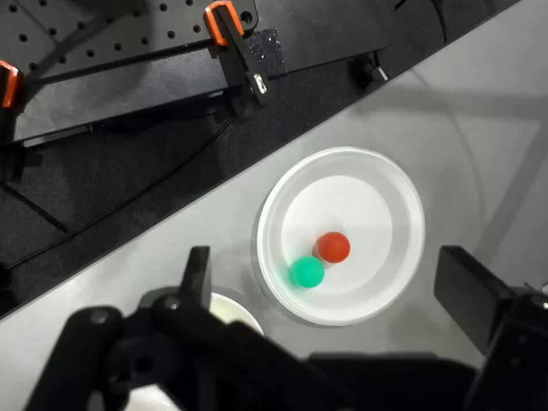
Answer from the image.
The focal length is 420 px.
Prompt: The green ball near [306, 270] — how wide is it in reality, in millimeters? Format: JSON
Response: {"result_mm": 40}

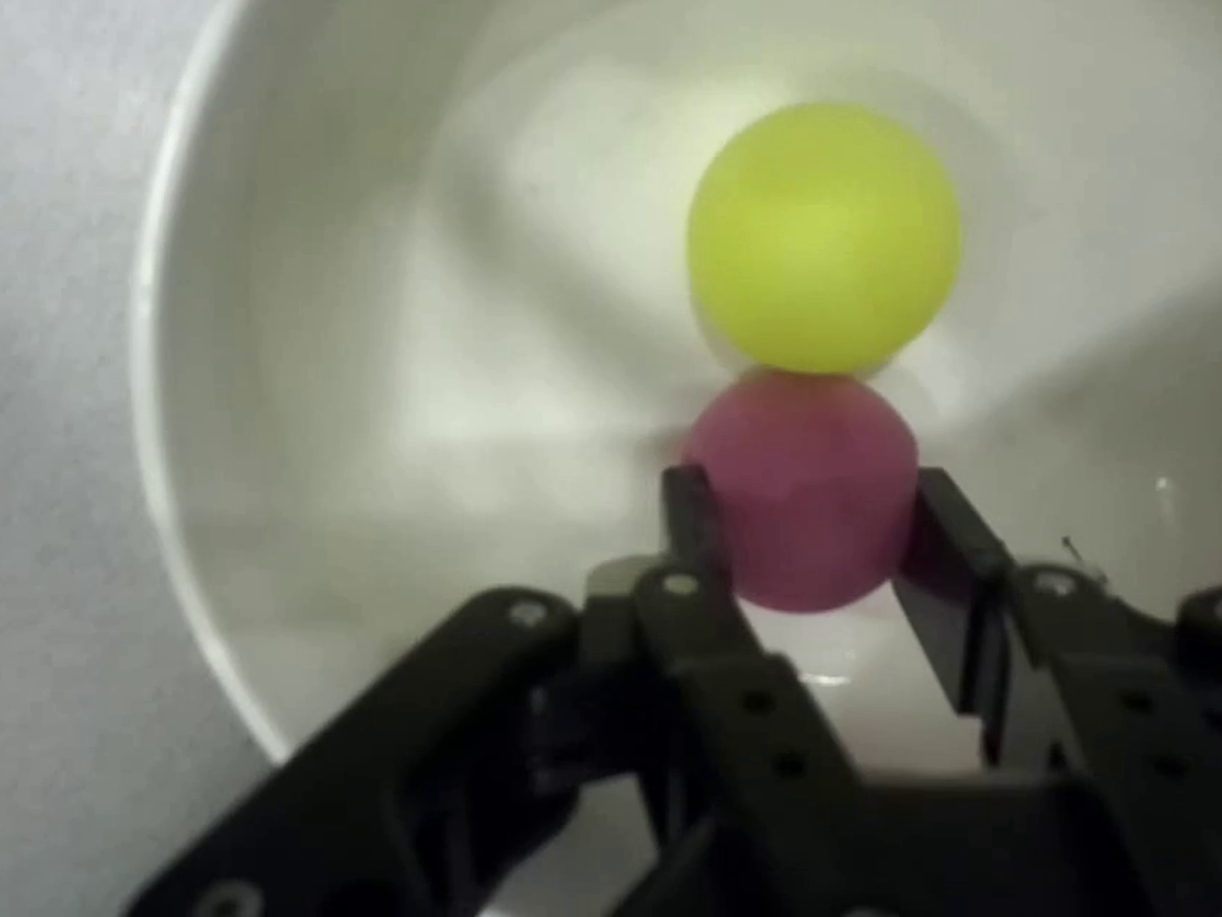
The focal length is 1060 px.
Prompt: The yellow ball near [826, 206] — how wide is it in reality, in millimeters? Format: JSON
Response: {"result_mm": 37}

